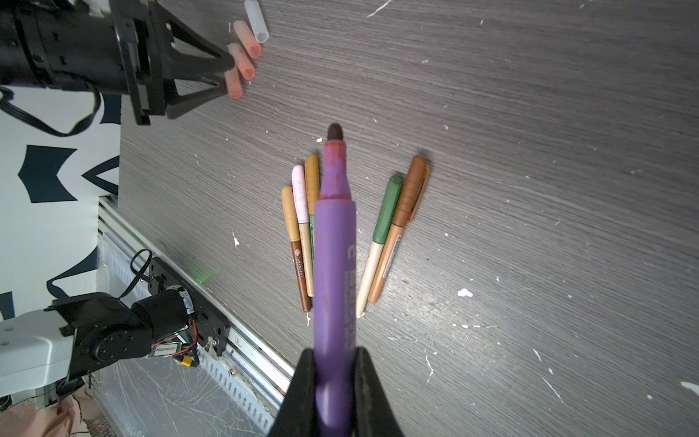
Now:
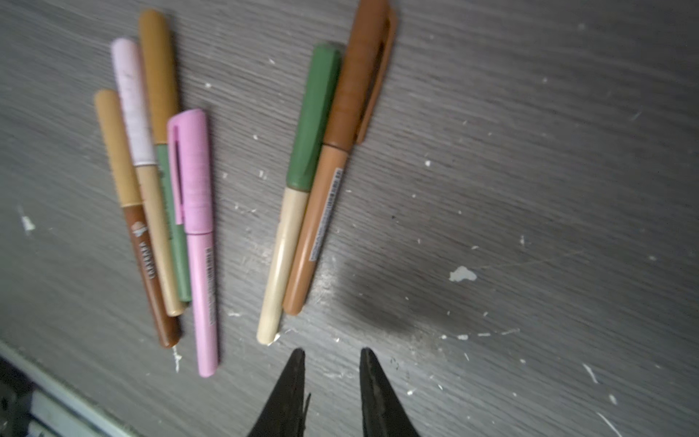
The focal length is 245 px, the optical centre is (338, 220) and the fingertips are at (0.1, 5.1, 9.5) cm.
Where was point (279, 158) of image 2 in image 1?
[369, 223]
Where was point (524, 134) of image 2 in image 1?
[497, 226]
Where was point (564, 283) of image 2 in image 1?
[521, 304]
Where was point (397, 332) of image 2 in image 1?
[428, 319]
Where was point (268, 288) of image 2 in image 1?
[361, 289]
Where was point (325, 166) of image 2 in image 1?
[392, 233]
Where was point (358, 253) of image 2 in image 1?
[408, 275]
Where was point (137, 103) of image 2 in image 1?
[302, 195]
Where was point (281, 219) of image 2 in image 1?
[370, 256]
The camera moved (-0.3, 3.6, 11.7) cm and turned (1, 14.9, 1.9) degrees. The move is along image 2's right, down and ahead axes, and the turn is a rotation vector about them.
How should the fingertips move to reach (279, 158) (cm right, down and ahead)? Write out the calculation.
In image 1: (369, 223)
Lens distortion: small
Corrected for the turn = (369, 223) rotated by (-1, -14.9, -1.9) degrees = (305, 227)
Disparity in y = 227 − 158 = 69 px
Pixels from centre = 227 − 220 = 7 px
Depth = (focal length × move down − pixels from centre × move ahead) ÷ disparity = (245 × 3.6 − 7 × 11.7) ÷ 69 = (882 − 81.9) ÷ 69 = 800.1 ÷ 69 = 11.6 cm
Right of the camera ≈ -2.8 cm
Down from the camera ≈ -2.7 cm
From the fingertips = (right, down, depth) − fingertips = (-2.8, -2.7, 11.6) − (0.1, 5.1, 9.5) = (-2.9, -7.8, 2.1) cm
If I closed now, would that point be between the fingertips? no
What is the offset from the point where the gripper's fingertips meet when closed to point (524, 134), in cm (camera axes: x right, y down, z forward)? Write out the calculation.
In image 1: (497, 226)
Lens distortion: small
Corrected for the turn = (497, 226) rotated by (-1, -14.9, -1.9) degrees = (418, 226)
Disparity in x = 418 − 524 = -106 px
Pixels from centre = 418 − 338 = 80 px
Depth = (focal length × move right − pixels from centre × move ahead) ÷ disparity = (245 × (-0.3) − 80 × 11.7) ÷ (-106) = (-73.5 − 936) ÷ (-106) = -1009.5 ÷ (-106) = 9.5 cm
Right of the camera ≈ 7.3 cm
Down from the camera ≈ -3.1 cm
From the fingertips = (right, down, depth) − fingertips = (7.3, -3.1, 9.5) − (0.1, 5.1, 9.5) = (7.2, -8.2, 0.0) cm
If I closed now, would that point be between the fingertips? no
